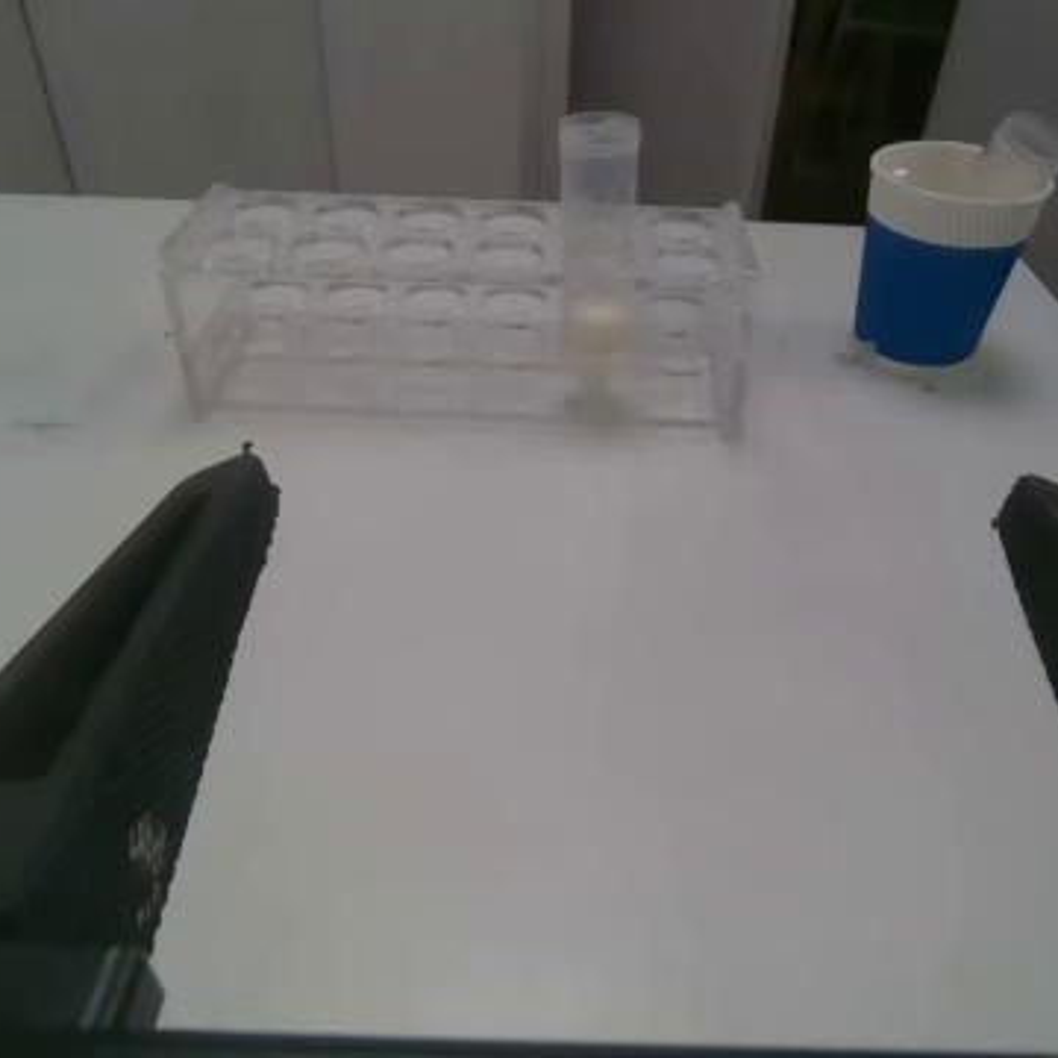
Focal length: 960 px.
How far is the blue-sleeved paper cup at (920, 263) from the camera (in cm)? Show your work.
Actual size ≈ 10.6 cm
Edge pixels: (876, 360), (975, 146)
Size in the image = √((975 - 876)² + (360 - 146)²) = 236 px
Depth = focal length × actual size / size in the image = 960 × 10.6 / 236 = 43.1 cm
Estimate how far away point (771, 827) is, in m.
0.266
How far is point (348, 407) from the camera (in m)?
0.417
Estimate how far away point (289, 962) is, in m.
0.234
